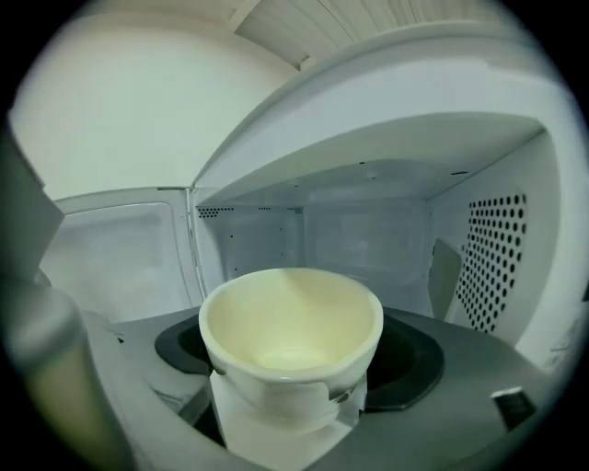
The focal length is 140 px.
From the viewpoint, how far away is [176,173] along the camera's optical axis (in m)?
0.55

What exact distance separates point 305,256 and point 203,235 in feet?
0.89

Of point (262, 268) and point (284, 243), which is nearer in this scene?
point (262, 268)

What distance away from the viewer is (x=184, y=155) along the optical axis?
567 millimetres

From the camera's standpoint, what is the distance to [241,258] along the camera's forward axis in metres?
0.27

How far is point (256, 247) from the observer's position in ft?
0.96

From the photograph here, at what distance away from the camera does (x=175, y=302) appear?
181 mm

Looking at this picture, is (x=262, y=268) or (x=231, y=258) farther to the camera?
(x=262, y=268)

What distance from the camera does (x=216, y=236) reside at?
221 mm

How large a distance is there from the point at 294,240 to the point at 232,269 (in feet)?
0.61

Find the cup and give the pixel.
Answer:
[290, 321]

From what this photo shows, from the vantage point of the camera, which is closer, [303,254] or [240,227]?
[240,227]

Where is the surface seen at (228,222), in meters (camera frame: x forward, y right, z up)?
(0.236, -0.120, 0.020)

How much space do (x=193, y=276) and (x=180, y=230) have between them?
81 millimetres

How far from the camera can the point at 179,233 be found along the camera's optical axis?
18.1 centimetres

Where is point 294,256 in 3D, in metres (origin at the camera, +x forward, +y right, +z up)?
(0.387, -0.004, -0.065)

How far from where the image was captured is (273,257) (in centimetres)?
33.8

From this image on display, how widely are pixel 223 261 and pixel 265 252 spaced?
10.3cm
